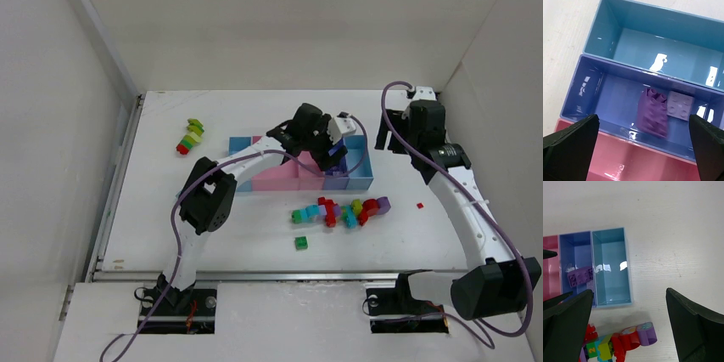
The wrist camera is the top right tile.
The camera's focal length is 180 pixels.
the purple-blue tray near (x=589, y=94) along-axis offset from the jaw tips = 7 cm.
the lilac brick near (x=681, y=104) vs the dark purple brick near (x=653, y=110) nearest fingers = The dark purple brick.
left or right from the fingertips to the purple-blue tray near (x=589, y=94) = Left.
